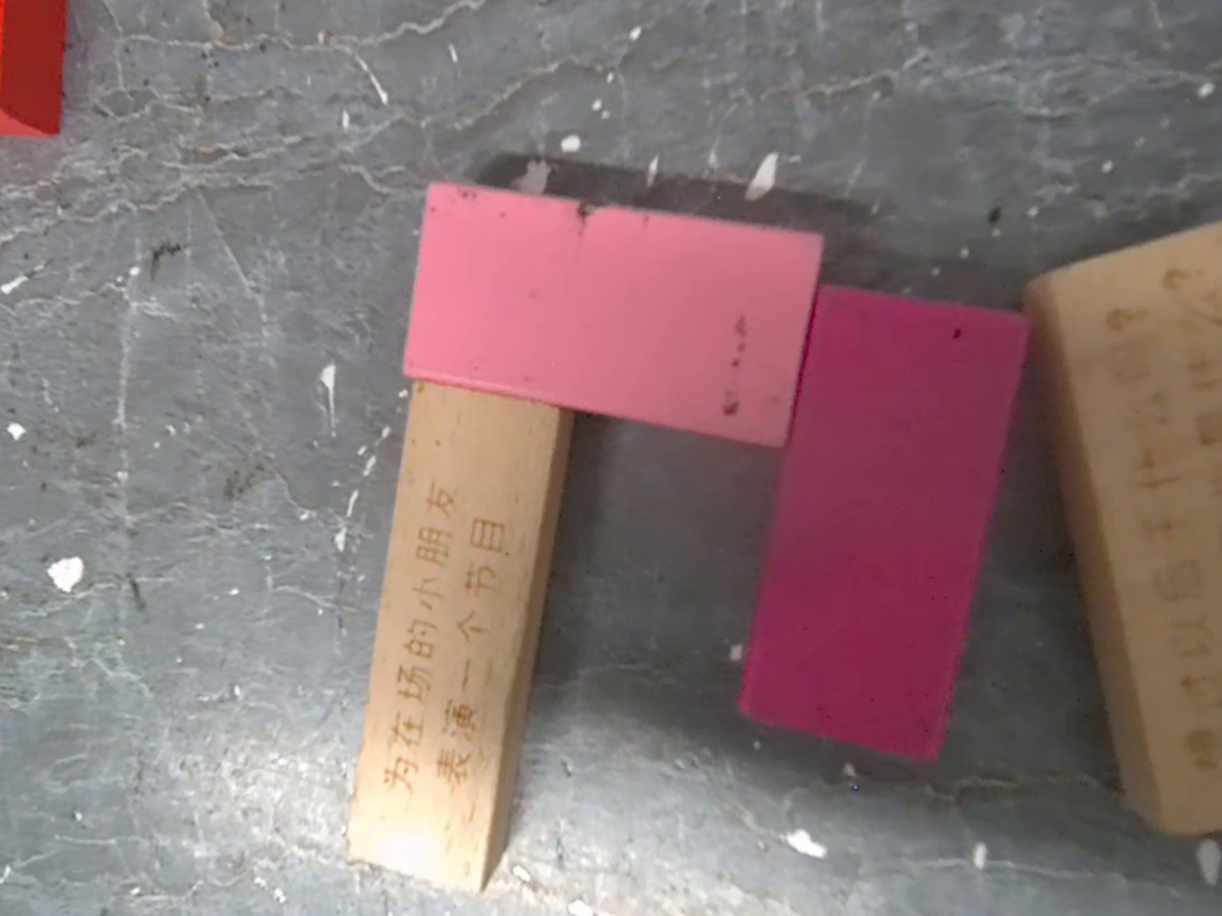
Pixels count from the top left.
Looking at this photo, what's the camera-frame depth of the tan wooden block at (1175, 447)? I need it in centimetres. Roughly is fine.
approximately 12 cm
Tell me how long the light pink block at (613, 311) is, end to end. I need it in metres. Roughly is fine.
approximately 0.06 m
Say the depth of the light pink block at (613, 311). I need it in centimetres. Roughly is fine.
approximately 14 cm
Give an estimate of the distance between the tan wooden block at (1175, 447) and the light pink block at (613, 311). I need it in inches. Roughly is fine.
approximately 3 in
